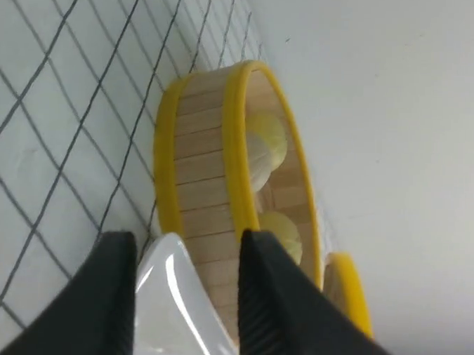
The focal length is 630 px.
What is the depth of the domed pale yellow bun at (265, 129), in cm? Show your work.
Real size: about 5.0 cm
Opposite edges: (255, 113), (284, 158)
Size in the image = sqrt((284 - 255)^2 + (158 - 113)^2) = 54 px
Depth = focal length * real size / size in the image = 630 * 5.0 / 54 = 58.3 cm
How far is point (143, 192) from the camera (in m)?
0.416
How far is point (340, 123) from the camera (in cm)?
84.0
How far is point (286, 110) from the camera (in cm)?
57.6
